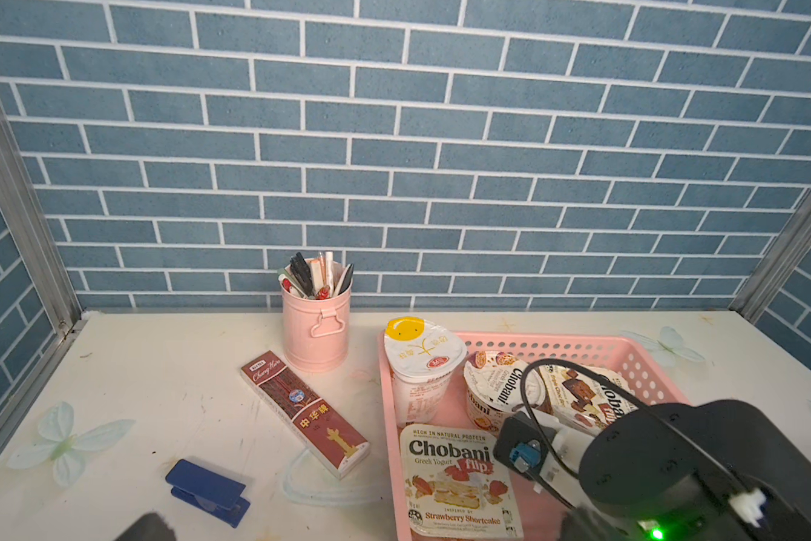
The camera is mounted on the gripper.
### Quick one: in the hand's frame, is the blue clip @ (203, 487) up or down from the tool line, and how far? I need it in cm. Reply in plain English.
The up/down offset of the blue clip @ (203, 487) from the tool axis, in the end effector's frame, is 25.3 cm down.

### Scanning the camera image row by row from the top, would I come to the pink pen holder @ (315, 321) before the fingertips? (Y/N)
Y.

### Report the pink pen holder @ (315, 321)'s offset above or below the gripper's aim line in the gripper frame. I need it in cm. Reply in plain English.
In the gripper's own frame, the vertical correction needed to align with the pink pen holder @ (315, 321) is 18.2 cm down.

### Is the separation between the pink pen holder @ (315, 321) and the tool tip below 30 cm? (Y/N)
N.

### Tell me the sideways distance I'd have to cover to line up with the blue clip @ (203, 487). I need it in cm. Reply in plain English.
Laterally, the blue clip @ (203, 487) lies away from the gripper tips by 15.6 cm to the left.

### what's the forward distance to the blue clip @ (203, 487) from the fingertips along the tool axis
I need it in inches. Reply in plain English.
Along where the gripper points, the separation between its tips and the blue clip @ (203, 487) is 8.1 in.

